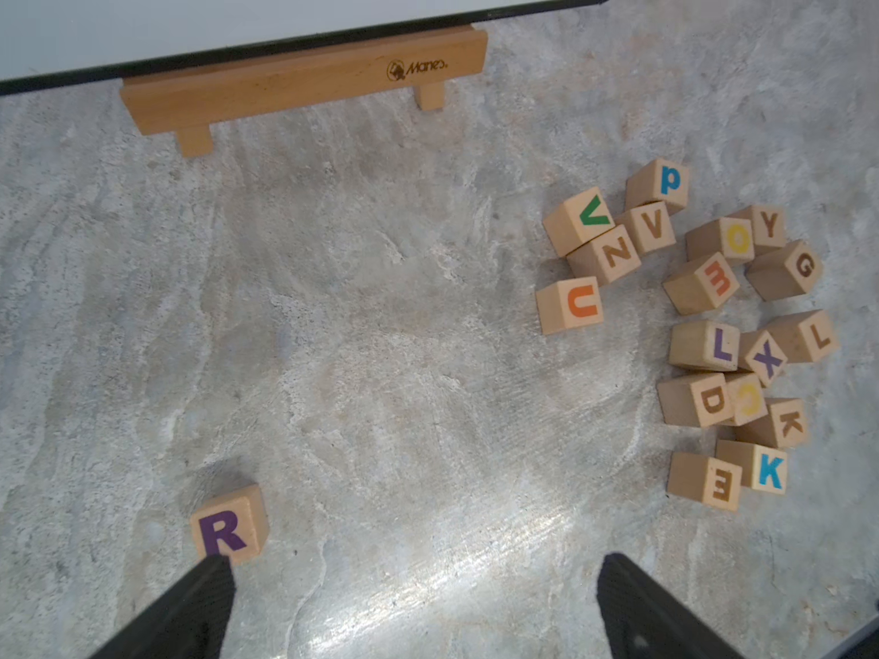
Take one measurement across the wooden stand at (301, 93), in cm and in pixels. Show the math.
Physical size ≈ 19.0 cm
Endpoints: (135, 121), (483, 64)
Apparent size = √((483 − 135)² + (121 − 64)²) = 353 px
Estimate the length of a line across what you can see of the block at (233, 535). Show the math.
Physical size ≈ 3.3 cm
Endpoints: (219, 497), (244, 561)
Apparent size = √((244 − 219)² + (561 − 497)²) = 69 px
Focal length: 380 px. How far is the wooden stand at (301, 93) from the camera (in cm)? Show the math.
Distance = focal length × physical size / apparent size = 380 × 19.0 / 353 = 20.5 cm
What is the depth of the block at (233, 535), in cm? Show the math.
Distance = focal length × physical size / apparent size = 380 × 3.3 / 69 = 18.2 cm
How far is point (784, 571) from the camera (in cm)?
30.2
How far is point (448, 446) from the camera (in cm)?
25.5
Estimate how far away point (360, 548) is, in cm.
23.7
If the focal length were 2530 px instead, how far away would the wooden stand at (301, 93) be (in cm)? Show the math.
Distance = focal length × physical size / apparent size = 2530 × 19.0 / 353 = 136.2 cm
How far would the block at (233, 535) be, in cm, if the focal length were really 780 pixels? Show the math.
Distance = focal length × physical size / apparent size = 780 × 3.3 / 69 = 37.3 cm
